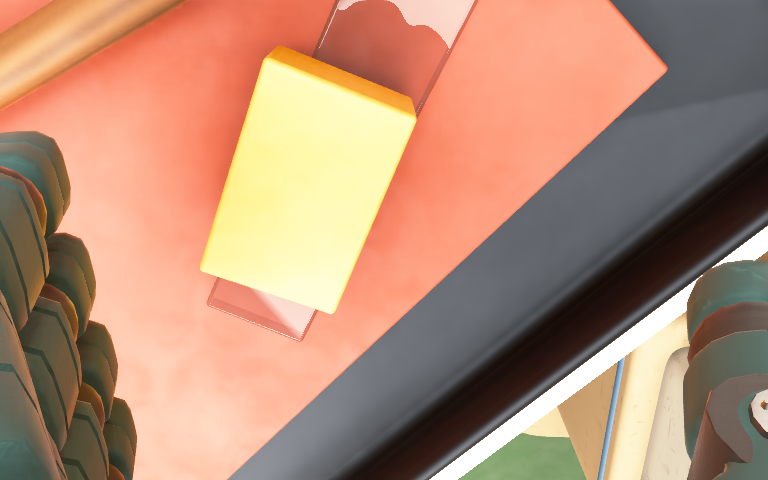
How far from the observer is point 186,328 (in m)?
0.304

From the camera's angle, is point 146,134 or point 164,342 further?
point 164,342

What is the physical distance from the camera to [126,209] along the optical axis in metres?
0.277

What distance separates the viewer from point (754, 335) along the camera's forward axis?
131mm

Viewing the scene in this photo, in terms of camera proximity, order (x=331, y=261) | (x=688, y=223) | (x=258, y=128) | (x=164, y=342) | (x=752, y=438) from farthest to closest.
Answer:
1. (x=164, y=342)
2. (x=688, y=223)
3. (x=331, y=261)
4. (x=258, y=128)
5. (x=752, y=438)

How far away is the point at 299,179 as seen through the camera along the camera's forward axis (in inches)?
8.97

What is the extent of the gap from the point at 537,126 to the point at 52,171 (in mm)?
191

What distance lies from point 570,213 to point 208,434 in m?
0.224

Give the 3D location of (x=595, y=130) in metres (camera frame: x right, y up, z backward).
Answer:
(0.092, 0.048, -0.265)

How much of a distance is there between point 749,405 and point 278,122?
0.548ft

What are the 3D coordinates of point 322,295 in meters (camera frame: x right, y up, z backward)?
(-0.025, -0.023, -0.249)

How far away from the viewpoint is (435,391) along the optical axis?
1.092 feet

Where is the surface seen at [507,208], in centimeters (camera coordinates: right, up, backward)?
(5.7, 1.4, -27.9)

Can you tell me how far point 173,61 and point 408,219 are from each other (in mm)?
121

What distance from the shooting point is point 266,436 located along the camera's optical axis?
0.334m

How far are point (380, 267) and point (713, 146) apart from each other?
0.162 meters

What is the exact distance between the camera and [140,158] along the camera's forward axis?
267mm

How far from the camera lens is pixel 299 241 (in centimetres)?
23.9

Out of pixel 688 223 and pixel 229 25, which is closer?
pixel 229 25

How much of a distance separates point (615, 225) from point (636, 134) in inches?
1.76

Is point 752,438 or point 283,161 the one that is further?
point 283,161

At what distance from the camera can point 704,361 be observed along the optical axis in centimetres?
13.4

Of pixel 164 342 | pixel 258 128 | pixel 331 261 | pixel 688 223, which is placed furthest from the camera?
pixel 164 342
